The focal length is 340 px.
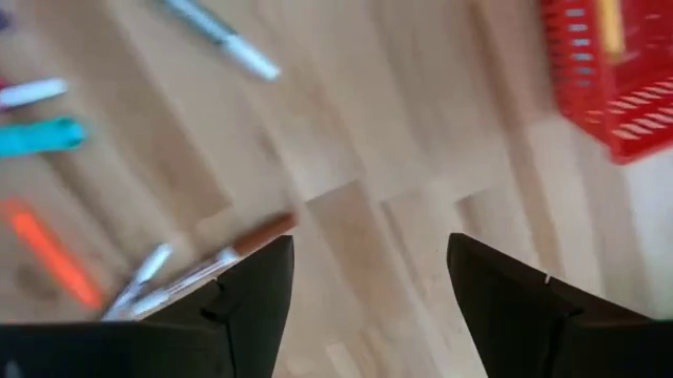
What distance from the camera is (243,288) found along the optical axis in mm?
71

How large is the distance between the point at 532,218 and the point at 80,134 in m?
0.303

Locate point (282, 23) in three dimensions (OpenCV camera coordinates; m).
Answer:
(-0.033, -0.093, 0.189)

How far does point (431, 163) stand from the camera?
0.228m

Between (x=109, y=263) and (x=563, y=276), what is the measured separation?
1.136 feet

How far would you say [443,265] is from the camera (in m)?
0.261

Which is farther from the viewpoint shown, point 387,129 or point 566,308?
point 387,129

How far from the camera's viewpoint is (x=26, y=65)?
0.616 ft

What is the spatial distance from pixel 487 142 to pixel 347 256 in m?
0.125

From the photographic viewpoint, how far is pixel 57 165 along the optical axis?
0.210 metres

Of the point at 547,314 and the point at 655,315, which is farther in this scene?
the point at 655,315

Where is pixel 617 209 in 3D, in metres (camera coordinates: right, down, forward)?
(0.208, 0.015, 0.254)

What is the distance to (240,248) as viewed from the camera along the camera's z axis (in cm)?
23.5

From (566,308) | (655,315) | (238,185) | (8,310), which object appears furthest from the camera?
(655,315)

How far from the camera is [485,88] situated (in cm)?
21.2

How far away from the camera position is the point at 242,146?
21.4cm

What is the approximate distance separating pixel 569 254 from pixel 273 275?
0.890 feet

